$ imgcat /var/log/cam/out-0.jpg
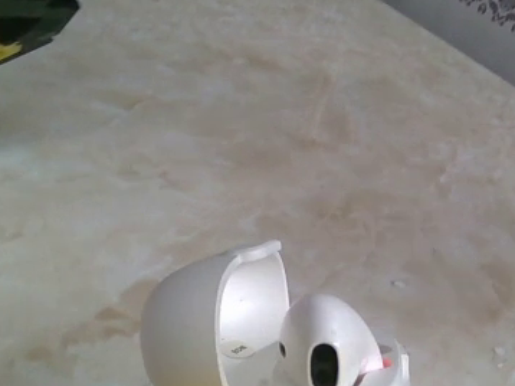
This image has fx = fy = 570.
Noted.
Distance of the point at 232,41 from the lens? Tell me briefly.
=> Roughly 57.6 centimeters.
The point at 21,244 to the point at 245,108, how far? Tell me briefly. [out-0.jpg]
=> They're about 22.4 centimeters apart.
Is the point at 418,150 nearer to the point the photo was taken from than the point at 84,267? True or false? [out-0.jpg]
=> False
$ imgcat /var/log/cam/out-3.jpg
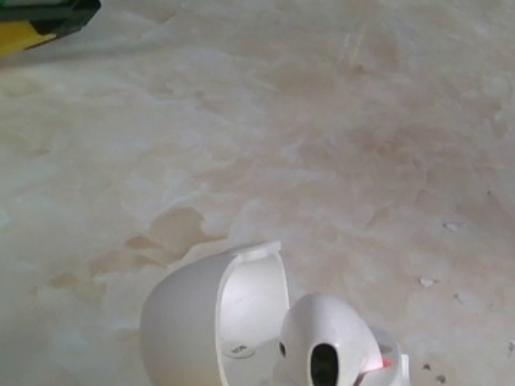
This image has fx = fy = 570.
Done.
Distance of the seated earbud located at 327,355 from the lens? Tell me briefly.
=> It's roughly 6.9 centimeters from the lens.
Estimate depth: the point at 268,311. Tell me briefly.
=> Maybe 9.6 centimeters.
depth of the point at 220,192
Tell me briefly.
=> About 29.4 centimeters from the camera.
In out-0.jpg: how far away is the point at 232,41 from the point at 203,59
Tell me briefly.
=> Somewhere around 6.2 centimeters.
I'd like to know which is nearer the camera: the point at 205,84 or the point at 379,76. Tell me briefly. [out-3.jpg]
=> The point at 205,84 is the nearer one.
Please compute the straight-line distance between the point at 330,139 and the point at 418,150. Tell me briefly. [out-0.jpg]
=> About 8.6 centimeters.
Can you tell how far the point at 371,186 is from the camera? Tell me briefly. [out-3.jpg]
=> That's 32.8 centimeters.
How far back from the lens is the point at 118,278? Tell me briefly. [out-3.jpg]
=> 24.3 centimeters.
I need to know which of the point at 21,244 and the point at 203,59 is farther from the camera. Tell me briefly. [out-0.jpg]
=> The point at 203,59 is deeper.
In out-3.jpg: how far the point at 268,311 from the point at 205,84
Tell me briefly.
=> I'd say 27.6 centimeters.
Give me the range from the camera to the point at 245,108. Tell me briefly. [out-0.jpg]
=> 47.7 centimeters from the camera.
